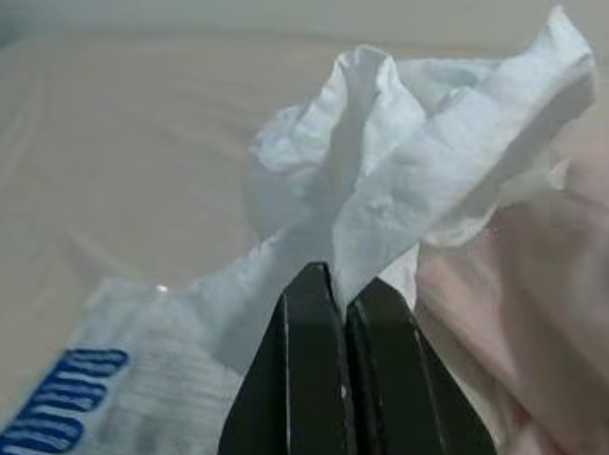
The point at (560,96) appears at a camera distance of 11 centimeters.
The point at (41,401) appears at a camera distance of 42 centimeters.
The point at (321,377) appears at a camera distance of 8 centimeters.
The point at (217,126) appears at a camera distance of 70 centimeters.
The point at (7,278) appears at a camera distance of 52 centimeters.
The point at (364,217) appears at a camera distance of 10 centimeters.
